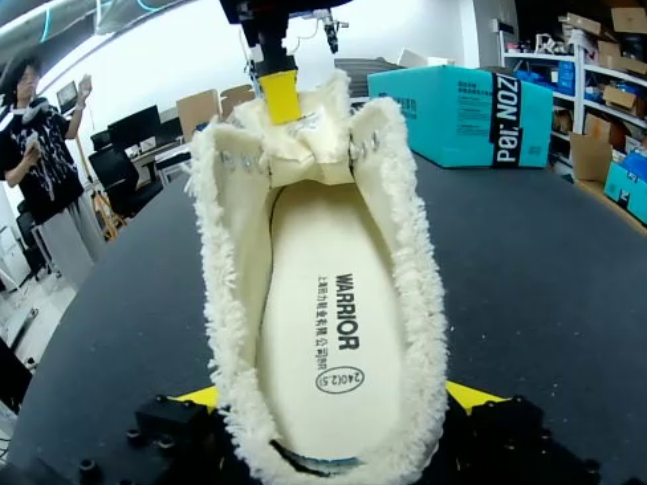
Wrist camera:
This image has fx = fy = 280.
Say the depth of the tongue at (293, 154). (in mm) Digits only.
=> 157
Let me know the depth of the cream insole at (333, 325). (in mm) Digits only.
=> 108
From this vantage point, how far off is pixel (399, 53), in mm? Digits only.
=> 2609
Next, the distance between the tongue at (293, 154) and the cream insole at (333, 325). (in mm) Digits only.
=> 100
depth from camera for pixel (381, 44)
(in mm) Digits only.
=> 2548
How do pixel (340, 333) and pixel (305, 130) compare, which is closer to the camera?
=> pixel (340, 333)
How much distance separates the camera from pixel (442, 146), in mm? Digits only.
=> 335
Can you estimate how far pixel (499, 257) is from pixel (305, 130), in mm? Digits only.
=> 158
